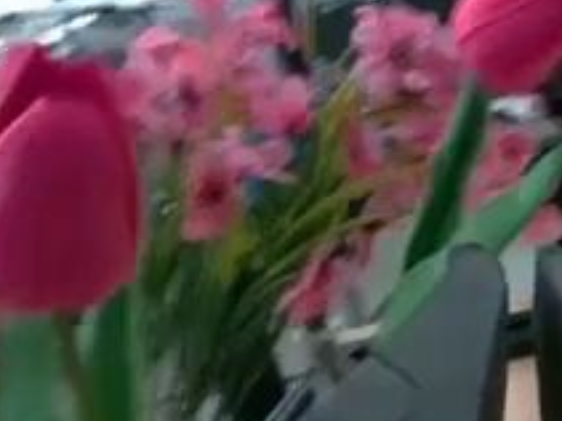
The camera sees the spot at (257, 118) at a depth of 330 millimeters.
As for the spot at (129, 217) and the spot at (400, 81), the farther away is the spot at (400, 81).
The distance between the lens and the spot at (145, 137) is 317 millimeters.
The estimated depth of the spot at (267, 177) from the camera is 333 millimeters.
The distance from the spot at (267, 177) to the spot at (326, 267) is 43 millimeters.
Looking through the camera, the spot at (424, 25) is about 316 millimeters away.
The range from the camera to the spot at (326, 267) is 343 millimeters.
